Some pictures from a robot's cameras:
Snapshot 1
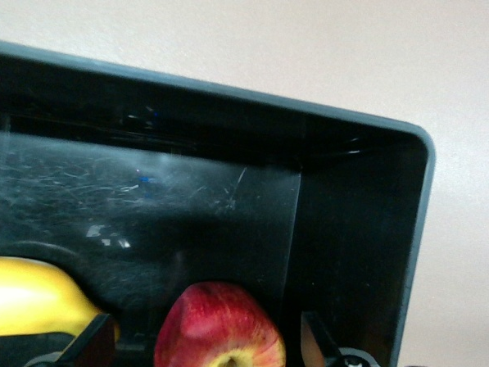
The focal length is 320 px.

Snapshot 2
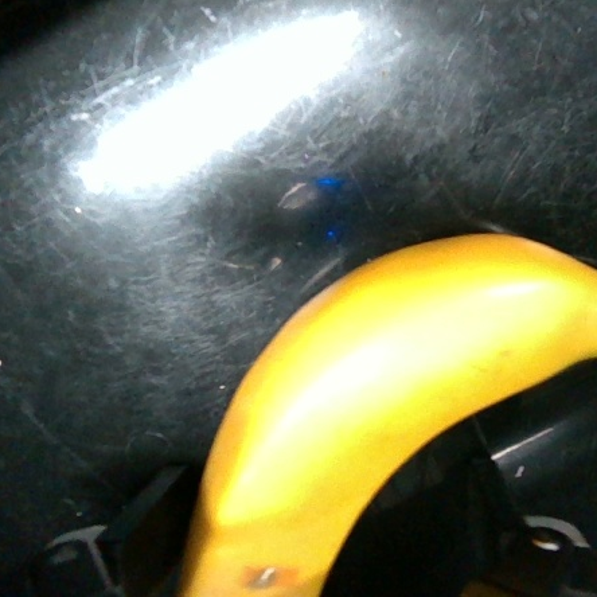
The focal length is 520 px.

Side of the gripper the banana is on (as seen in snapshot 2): right
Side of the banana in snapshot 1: left.
